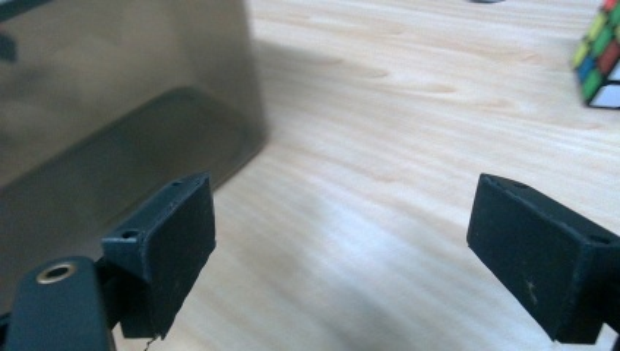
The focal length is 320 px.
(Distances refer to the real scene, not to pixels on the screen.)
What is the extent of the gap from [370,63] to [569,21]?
0.17m

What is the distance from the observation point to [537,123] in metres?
0.19

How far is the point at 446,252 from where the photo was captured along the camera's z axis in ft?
0.48

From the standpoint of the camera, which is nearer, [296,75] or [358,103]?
[358,103]

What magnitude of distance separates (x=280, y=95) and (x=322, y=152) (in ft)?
0.23

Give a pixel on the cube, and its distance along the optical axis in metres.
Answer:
(600, 62), 0.188 metres

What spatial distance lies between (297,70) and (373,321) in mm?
200

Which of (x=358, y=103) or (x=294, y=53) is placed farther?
(x=294, y=53)

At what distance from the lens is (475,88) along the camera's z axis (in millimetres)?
220

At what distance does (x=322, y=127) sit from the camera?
0.21 m

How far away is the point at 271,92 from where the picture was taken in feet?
0.81

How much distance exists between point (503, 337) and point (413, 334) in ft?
0.11

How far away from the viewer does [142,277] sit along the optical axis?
0.06 meters

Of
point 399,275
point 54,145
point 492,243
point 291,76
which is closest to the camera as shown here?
point 492,243

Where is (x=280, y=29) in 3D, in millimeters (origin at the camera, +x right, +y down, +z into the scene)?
(-29, -144, 314)

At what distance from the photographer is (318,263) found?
6.00 inches

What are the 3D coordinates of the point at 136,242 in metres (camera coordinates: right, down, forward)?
(-0.034, 0.013, 0.062)

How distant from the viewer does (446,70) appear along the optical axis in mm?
237
